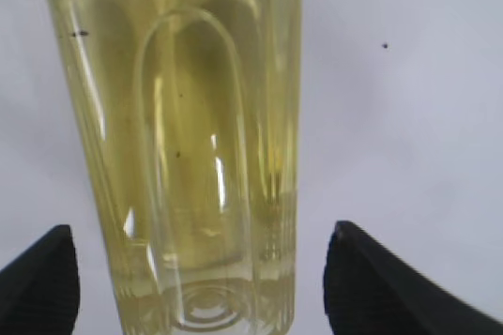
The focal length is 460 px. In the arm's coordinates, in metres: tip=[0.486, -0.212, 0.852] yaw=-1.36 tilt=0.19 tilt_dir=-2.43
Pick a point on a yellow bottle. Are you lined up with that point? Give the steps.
Yellow bottle: at (178, 23)
Spot straight below the gripper: (181, 114)
Offset right in the picture: about -0.001 m
Offset up in the picture: about 0.037 m
Picture right, in the arm's axes = (cos(yaw), sin(yaw)) = (cos(-1.36), sin(-1.36)) = (0.209, -0.978)
Picture up, in the arm's axes = (-sin(yaw), cos(yaw)) = (0.978, 0.209)
Move = offset right * picture right + offset up * picture up = -0.001 * (0.209, -0.978) + 0.037 * (0.978, 0.209) = (0.036, 0.009) m
New position = tip + move = (0.486, -0.212) + (0.036, 0.009) = (0.522, -0.203) m
Length of the move = sqrt(0.036^2 + 0.009^2) = 0.037 m
Lined up (within 0.02 m)? 0.037 >= 0.02, so no
